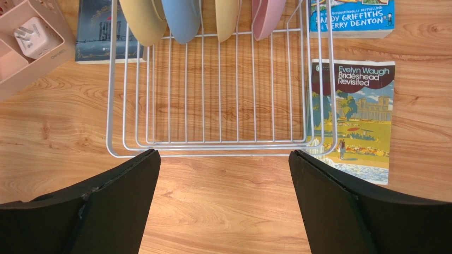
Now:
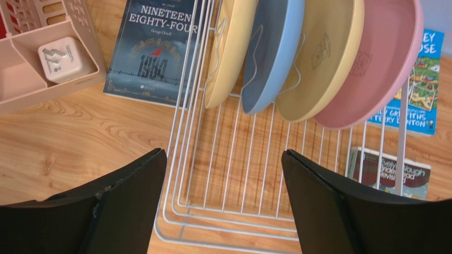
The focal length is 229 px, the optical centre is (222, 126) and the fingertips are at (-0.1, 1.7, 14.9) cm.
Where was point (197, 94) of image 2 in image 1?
[154, 46]
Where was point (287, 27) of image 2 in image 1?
out of view
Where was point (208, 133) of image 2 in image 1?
[167, 79]
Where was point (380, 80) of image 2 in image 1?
out of view
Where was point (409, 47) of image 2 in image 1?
out of view
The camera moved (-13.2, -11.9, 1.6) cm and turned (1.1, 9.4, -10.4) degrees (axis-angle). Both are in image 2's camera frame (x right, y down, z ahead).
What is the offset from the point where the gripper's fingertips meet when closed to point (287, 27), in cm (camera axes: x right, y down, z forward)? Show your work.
Match in image 1: out of view, so can't triangulate
Estimated depth ≈ 20.5 cm
Right of the camera = (x − centre x) × depth / focal length = (287 − 222) × 20.5 / 229 = 5.8 cm
Down from the camera = (y − centre y) × depth / focal length = (27 − 126) × 20.5 / 229 = -8.9 cm
From the fingertips = (right, down, depth) − fingertips = (5.8, -8.9, 20.5) − (-0.1, 1.7, 14.9) = (5.9, -10.6, 5.6) cm
Between the fingers? no
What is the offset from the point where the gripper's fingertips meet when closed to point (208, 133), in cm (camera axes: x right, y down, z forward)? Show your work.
Match in image 1: (167, 79)
Lens distortion: small
Without the rotation = (167, 79) rotated by (-1.1, -9.4, 10.4) degrees = (136, 68)
Disparity in x = 136 − 208 = -72 px
Pixels from centre = 136 − 222 = -86 px
Depth = (focal length × move right − pixels from centre × move ahead) / disparity = (229 × (-13.2) − (-86) × 1.6) / (-72) = (-3022.8 − (-137.6)) / (-72) = -2885.2 / (-72) = 40.1 cm
Right of the camera ≈ -2.6 cm
Down from the camera ≈ 1.3 cm
From the fingertips = (right, down, depth) − fingertips = (-2.6, 1.3, 40.1) − (-0.1, 1.7, 14.9) = (-2.5, -0.4, 25.2) cm
Between the fingers? no
